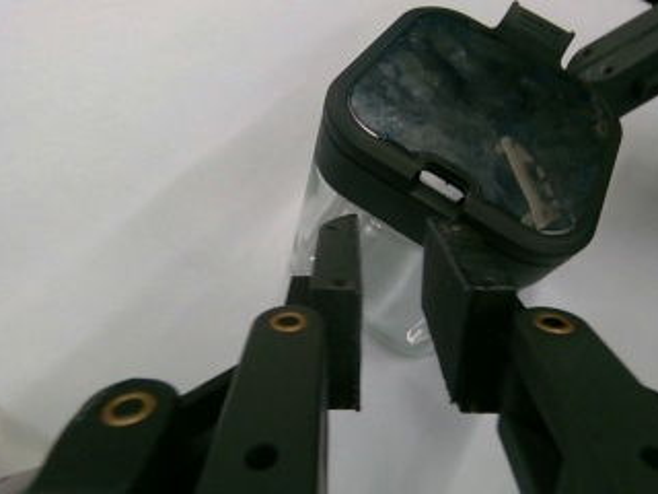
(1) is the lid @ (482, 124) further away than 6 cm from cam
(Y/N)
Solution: Y
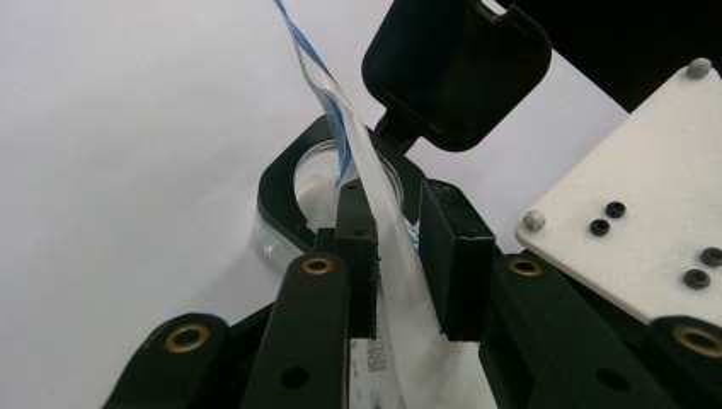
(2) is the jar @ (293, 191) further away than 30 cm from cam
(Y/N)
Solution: N
